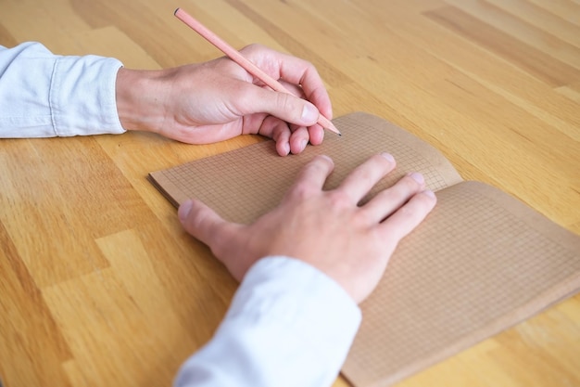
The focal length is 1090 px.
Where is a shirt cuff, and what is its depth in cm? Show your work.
Location: (84, 96)
Opposite edges: (84, 56), (84, 135)
Apparent size = 135 - 56 = 79 px
Physical size ≈ 6.8 cm
Distance = focal length × physical size / apparent size = 1090 × 6.8 / 79 = 93.8 cm
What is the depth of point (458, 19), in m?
1.174
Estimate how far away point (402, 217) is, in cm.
81.3
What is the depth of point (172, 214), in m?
0.853
